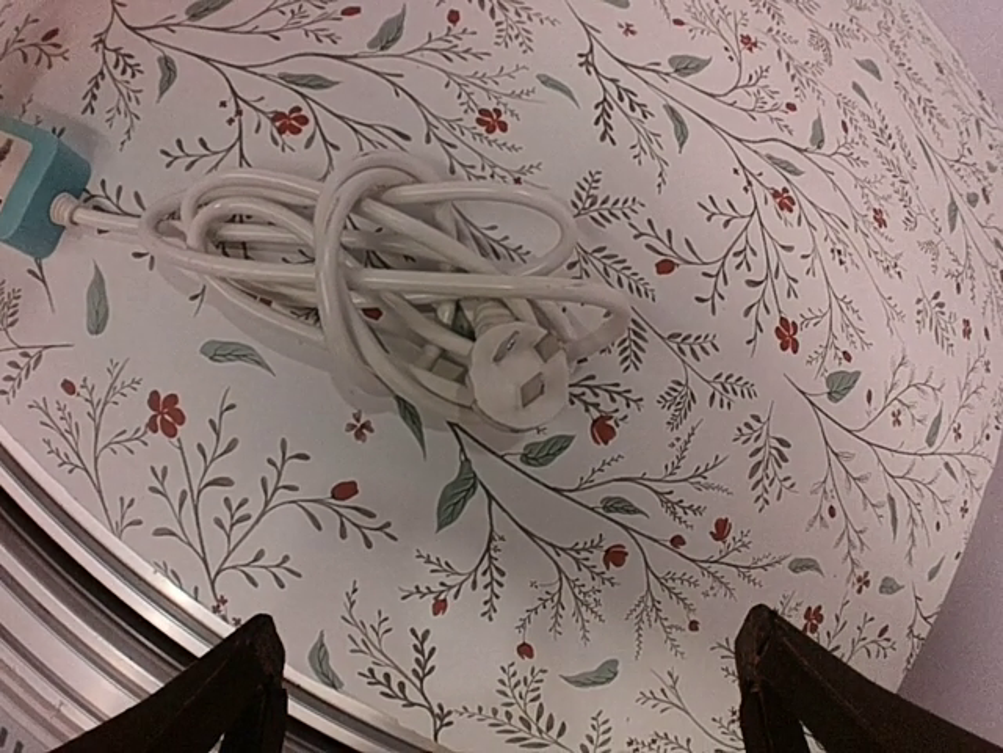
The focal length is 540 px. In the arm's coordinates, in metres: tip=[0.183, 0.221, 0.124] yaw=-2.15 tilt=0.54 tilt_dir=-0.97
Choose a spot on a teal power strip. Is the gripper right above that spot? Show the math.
Teal power strip: at (57, 168)
Going straight down, the gripper lands at: (444, 527)
Error right in the image ≈ -0.166 m
Error up in the image ≈ 0.145 m
Image right, in the arm's axes = (cos(yaw), sin(yaw)) = (cos(-2.15), sin(-2.15)) = (-0.547, -0.837)
Image up, in the arm's axes = (-sin(yaw), cos(yaw)) = (0.837, -0.547)
Move = error right × image right + error up × image up = -0.166 × (-0.547, -0.837) + 0.145 × (0.837, -0.547) = (0.212, 0.060) m
New position = tip + move = (0.183, 0.221) + (0.212, 0.060) = (0.395, 0.281) m
Distance to move = √(0.212² + 0.060²) = 0.220 m
Lined up (within 0.02 m)? 0.220 ≥ 0.02, so no
